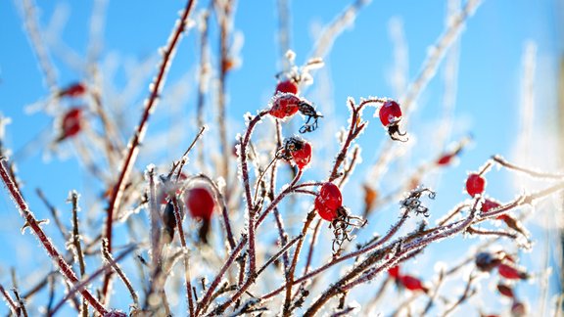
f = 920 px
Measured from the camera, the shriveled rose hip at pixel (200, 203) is 0.432 metres away.
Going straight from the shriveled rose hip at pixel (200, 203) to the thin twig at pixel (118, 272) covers 0.057 metres.
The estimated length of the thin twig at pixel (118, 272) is 0.033 metres.
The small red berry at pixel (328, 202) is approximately 0.012 metres in width.
